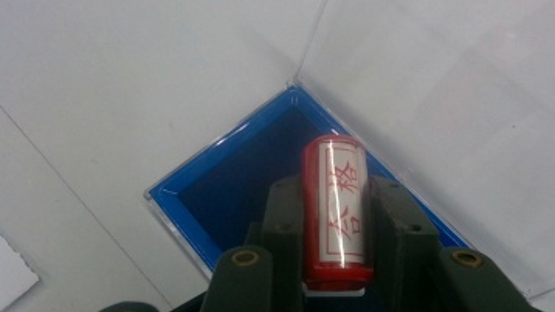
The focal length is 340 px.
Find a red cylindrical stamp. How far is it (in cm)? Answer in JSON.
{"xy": [338, 270], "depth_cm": 8.5}
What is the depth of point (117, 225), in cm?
14.9
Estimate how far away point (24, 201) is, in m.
0.151
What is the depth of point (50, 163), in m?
0.158
